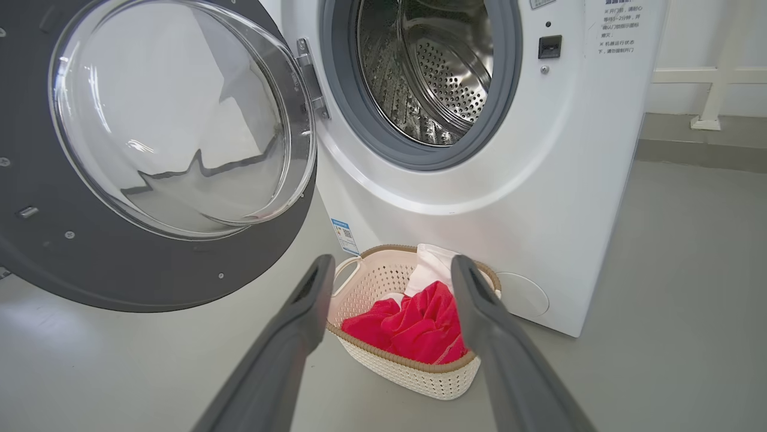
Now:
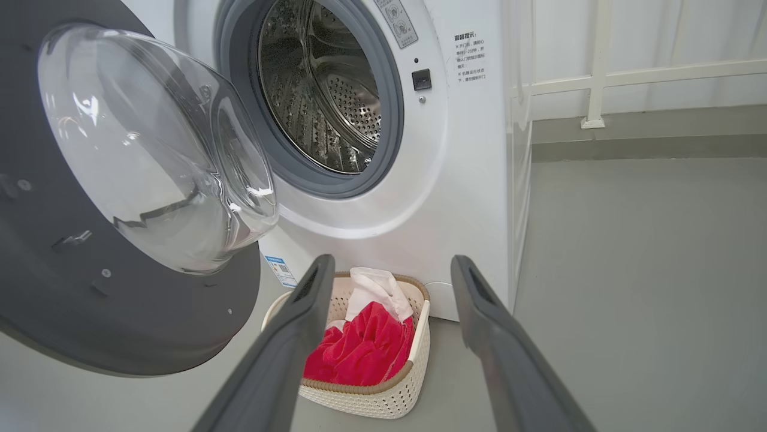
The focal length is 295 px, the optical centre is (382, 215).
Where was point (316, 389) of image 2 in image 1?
[372, 354]
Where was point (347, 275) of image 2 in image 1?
[413, 250]
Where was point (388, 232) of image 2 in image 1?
[468, 212]
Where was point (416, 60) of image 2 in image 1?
[548, 24]
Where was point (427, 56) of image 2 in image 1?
[564, 20]
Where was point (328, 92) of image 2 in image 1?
[415, 58]
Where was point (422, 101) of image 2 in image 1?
[544, 71]
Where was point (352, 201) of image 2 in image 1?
[433, 175]
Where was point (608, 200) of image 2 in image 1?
[713, 215]
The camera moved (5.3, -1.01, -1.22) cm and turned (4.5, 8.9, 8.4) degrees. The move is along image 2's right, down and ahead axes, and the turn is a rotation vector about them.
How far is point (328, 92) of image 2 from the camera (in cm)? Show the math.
Match in image 1: (415, 58)
Lens distortion: small
With the camera's turn undone = (415, 58) rotated by (-4.5, -8.9, -8.4) degrees = (348, 87)
Parallax in x = 348 − 328 = 20 px
Pixels from centre = 348 − 382 = -34 px
Depth = (focal length × move right − pixels from centre × move ahead) / parallax = (295 × 5.3 − (-34) × (-1.22)) / 20 = (1563.5 − 41.48) / 20 = 1522.02 / 20 = 76.1 cm
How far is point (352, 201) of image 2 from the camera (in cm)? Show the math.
Match in image 1: (433, 175)
Lens distortion: small
With the camera's turn undone = (433, 175) rotated by (-4.5, -8.9, -8.4) degrees = (382, 195)
Parallax in x = 382 − 352 = 30 px
Pixels from centre = 382 − 382 = 0 px
Depth = (focal length × move right − pixels from centre × move ahead) / parallax = (295 × 5.3 − 0 × (-1.22)) / 30 = (1563.5 − 0) / 30 = 1563.5 / 30 = 52.1 cm
